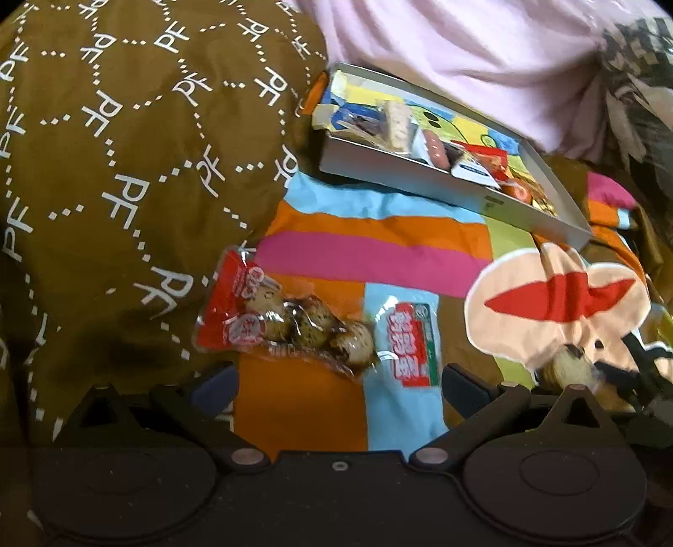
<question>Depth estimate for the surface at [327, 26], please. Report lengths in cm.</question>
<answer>Around 31.3 cm.</answer>
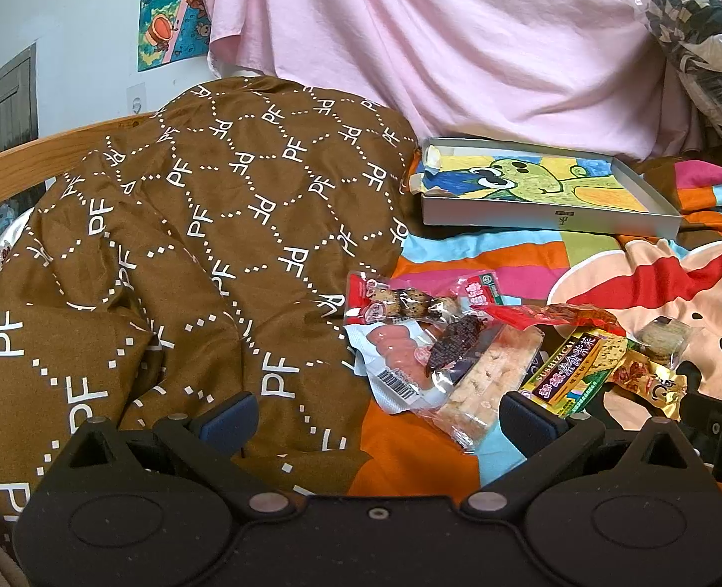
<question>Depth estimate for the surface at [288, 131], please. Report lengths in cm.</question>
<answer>Around 43.4 cm.</answer>
